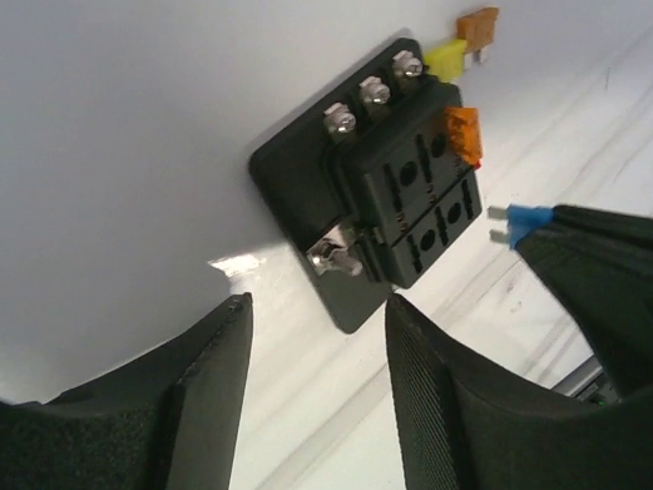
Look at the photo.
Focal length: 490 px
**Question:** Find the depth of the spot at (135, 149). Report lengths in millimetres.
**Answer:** 116 mm

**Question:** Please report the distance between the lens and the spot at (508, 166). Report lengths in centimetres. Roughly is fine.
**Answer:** 23 cm

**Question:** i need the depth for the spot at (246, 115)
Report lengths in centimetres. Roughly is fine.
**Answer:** 13 cm

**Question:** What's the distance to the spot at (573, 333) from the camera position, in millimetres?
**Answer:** 376 mm

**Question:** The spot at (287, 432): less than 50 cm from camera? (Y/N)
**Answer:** Y

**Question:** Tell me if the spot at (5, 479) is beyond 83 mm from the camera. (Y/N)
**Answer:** N

